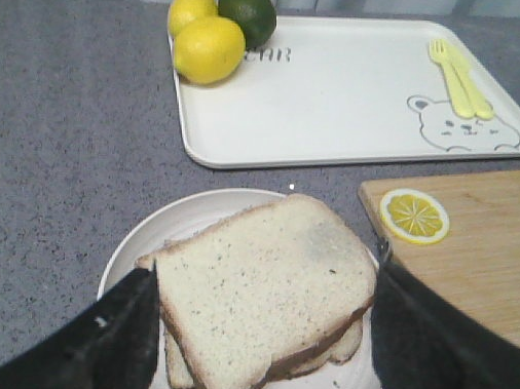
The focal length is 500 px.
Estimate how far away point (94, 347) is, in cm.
8.0
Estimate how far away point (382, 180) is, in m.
0.450
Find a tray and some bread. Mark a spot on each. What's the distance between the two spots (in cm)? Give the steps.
Tray: pixel (339, 90), depth ≈ 56.0 cm
Bread: pixel (268, 285), depth ≈ 31.7 cm
Gap across the image ≈ 18.5 cm
Depth gap = 56.0 − 31.7 = 24.3 cm
Straight-line distance = √(gap across the image² + depth gap²) = √(18.5² + 24.3²) = 30.5 cm
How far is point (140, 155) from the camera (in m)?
0.451
